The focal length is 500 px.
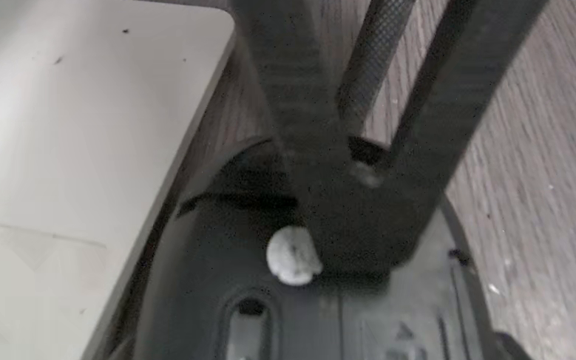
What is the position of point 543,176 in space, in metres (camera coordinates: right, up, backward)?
(0.071, 0.002, -0.136)

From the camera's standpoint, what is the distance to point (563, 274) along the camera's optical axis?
0.393ft

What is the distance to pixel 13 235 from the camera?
0.126m

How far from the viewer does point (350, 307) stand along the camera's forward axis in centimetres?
8.0

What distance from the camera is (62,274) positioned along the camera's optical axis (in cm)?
12.0

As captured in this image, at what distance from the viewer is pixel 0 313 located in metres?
0.116

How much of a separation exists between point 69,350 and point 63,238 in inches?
1.00

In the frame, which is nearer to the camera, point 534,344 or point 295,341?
point 295,341

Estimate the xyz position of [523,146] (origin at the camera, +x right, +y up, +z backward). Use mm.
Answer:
(68, 10, -141)

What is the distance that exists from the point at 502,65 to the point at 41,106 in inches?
5.24

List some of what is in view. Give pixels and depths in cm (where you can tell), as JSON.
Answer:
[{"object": "black mouse", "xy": [199, 271]}, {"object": "battery hatch", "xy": [404, 348], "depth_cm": 7.8}]

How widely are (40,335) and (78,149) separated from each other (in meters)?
0.047

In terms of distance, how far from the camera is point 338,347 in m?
0.078

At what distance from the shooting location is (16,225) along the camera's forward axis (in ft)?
0.418

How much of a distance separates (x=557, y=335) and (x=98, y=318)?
99mm

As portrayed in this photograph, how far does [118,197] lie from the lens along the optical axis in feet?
0.431
